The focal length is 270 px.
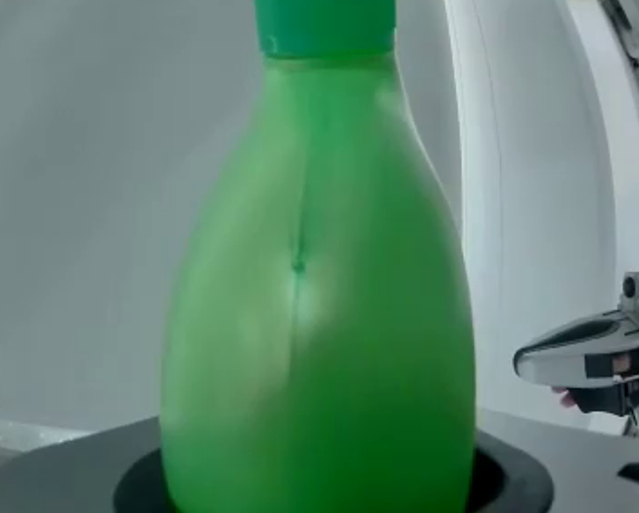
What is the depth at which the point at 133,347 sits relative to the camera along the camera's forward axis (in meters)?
0.235

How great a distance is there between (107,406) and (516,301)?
0.523 m

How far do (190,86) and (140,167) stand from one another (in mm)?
109

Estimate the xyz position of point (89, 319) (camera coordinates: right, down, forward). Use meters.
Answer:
(-0.225, 0.060, 0.221)

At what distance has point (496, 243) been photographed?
0.371 metres

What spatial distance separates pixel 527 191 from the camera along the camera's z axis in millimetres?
330

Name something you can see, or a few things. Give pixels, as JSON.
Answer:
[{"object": "bottle", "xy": [317, 329]}]

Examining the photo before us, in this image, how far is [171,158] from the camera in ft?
0.847

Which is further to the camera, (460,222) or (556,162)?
(460,222)

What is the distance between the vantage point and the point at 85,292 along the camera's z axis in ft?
0.728

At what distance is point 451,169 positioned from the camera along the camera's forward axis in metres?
0.402

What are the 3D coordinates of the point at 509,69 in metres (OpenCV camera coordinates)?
(0.307, -0.312, 0.342)

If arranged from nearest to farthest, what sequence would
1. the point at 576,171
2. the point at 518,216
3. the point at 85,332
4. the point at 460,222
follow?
the point at 85,332 < the point at 576,171 < the point at 518,216 < the point at 460,222

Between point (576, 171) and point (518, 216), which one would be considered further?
point (518, 216)

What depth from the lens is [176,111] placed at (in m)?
0.260

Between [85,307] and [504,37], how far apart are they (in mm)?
703

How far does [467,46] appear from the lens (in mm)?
404

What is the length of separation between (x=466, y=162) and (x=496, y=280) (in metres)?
0.201
